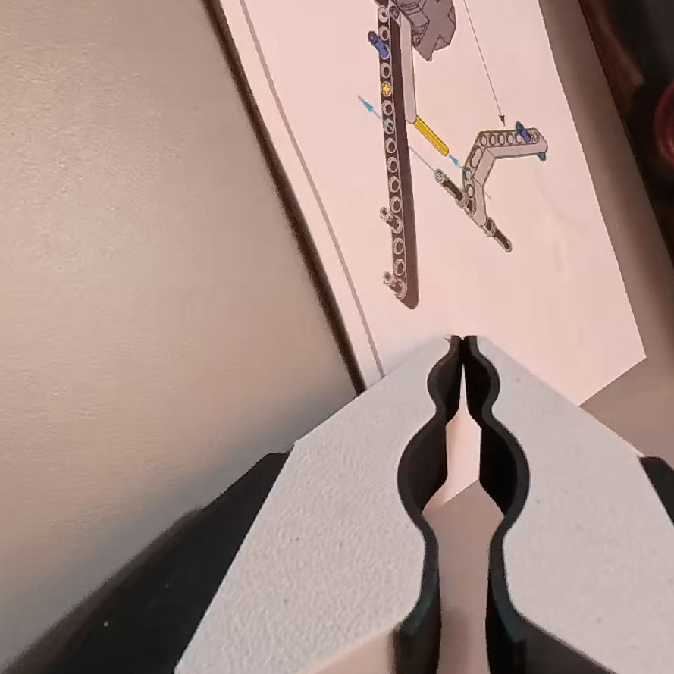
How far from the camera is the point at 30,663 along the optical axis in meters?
0.096

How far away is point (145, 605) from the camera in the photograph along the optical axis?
0.246ft

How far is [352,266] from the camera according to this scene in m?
0.143

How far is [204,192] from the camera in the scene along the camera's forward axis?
0.130 metres

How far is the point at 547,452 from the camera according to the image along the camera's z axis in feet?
0.292

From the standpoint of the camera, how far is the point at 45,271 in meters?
0.111

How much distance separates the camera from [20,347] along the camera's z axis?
0.348 feet

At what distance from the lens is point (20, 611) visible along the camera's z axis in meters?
0.097
